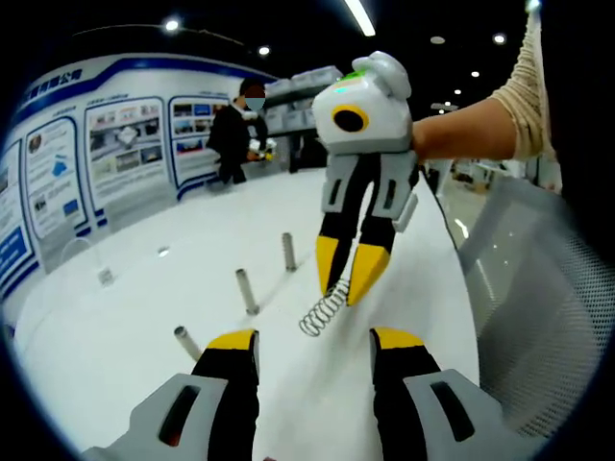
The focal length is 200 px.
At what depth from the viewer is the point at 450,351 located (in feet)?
0.453

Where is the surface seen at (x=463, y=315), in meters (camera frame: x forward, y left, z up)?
(0.174, -0.178, -0.093)

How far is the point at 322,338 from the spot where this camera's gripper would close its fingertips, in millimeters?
82

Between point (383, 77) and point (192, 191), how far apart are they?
248.0cm

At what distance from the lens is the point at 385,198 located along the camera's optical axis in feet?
0.482

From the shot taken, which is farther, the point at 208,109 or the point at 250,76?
the point at 250,76

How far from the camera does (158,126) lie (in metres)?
1.471

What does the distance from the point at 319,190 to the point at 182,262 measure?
0.613 m

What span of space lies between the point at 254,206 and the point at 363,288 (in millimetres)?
604

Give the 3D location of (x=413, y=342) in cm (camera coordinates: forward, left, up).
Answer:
(7.9, -5.0, -5.1)

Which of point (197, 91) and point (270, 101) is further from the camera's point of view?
point (270, 101)

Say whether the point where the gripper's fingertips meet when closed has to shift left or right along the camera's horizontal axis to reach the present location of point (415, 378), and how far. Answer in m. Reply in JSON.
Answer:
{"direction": "right", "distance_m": 0.034}

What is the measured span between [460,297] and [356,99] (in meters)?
0.252

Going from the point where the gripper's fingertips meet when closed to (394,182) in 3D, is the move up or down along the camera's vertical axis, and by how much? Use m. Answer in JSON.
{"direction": "up", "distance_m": 0.100}

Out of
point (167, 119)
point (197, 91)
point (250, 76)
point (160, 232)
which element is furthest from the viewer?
point (250, 76)

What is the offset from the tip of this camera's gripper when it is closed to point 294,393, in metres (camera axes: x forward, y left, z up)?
(0.014, 0.017, -0.071)

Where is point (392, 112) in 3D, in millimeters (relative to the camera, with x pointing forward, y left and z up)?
(120, -60, 89)

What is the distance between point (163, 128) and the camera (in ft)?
5.051

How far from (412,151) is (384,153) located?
0.025 meters

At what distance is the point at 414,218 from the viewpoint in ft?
1.518

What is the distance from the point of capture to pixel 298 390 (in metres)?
0.132

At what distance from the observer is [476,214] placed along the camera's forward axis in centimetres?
216.9

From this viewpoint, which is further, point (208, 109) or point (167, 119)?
point (208, 109)

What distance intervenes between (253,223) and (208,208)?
341 mm

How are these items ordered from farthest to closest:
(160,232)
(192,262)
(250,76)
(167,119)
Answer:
(250,76) > (167,119) > (160,232) > (192,262)

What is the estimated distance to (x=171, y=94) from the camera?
1464 mm

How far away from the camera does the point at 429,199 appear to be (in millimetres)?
623
